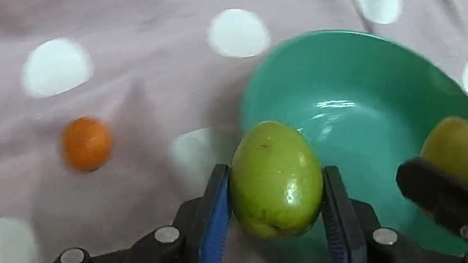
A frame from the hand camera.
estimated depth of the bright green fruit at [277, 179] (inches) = 3.8
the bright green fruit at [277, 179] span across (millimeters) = 31
